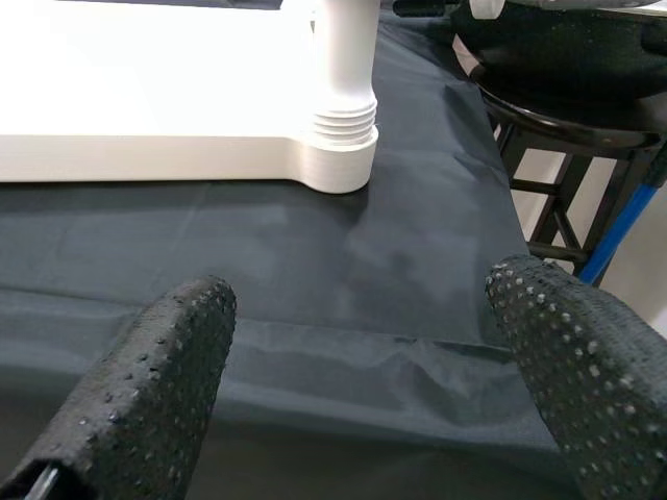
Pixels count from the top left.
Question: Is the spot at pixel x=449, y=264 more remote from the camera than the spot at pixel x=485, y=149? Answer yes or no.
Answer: No

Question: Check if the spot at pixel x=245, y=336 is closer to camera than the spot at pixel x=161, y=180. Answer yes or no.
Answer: Yes

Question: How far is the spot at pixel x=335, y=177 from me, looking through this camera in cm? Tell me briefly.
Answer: The spot at pixel x=335, y=177 is at a depth of 29.9 cm.

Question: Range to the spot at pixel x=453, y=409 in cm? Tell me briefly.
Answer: The distance from the camera to the spot at pixel x=453, y=409 is 19.5 cm.

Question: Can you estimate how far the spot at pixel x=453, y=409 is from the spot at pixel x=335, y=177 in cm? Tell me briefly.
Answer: Between the spot at pixel x=335, y=177 and the spot at pixel x=453, y=409, the distance is 17.2 cm.

